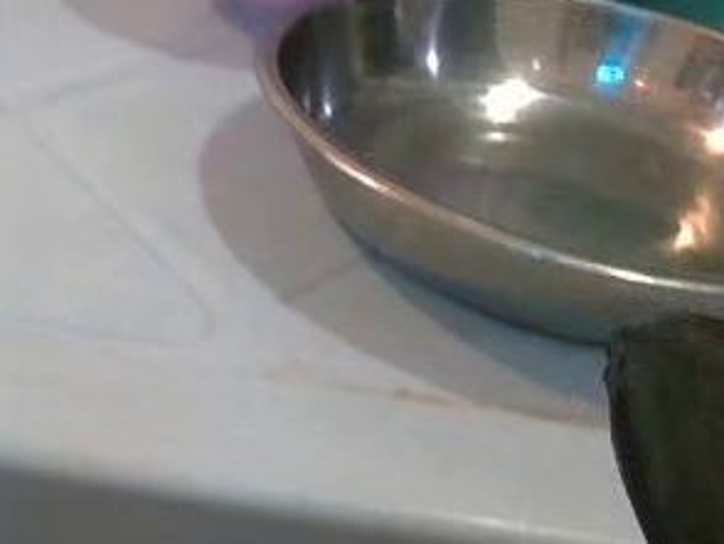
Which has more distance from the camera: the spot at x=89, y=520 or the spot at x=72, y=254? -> the spot at x=72, y=254
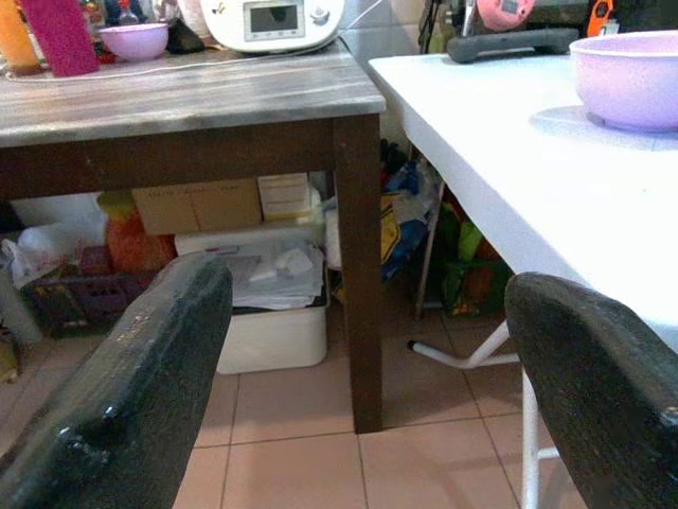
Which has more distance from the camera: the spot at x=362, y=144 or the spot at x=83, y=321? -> the spot at x=83, y=321
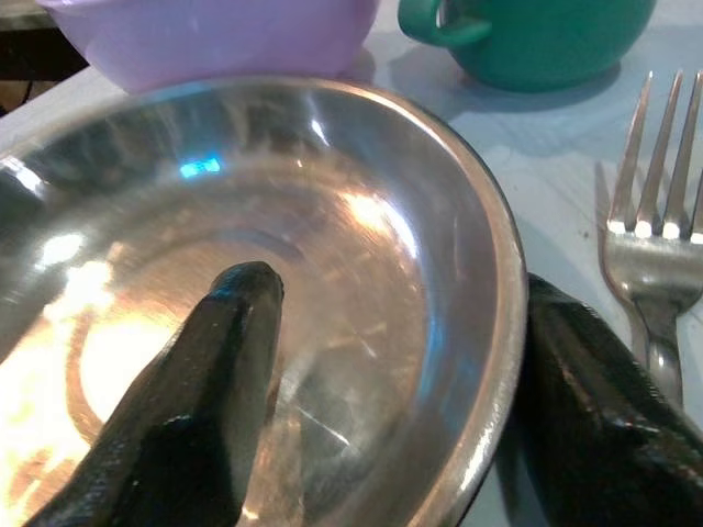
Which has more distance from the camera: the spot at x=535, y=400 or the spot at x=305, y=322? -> the spot at x=305, y=322
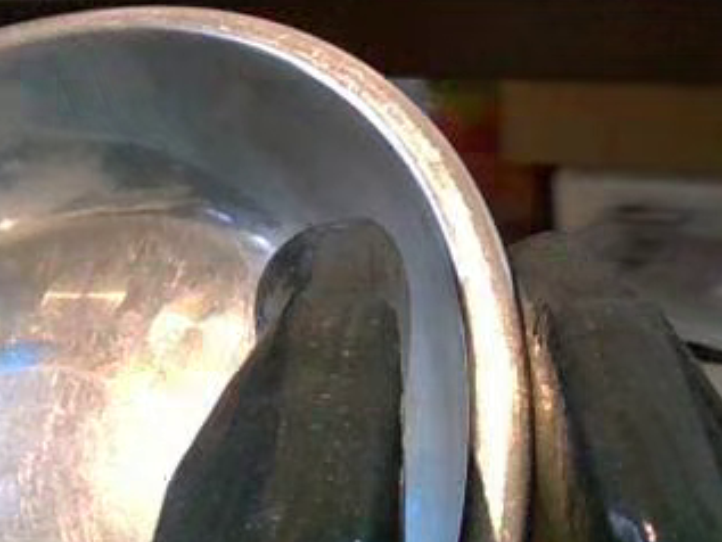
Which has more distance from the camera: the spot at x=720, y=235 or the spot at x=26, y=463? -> the spot at x=720, y=235
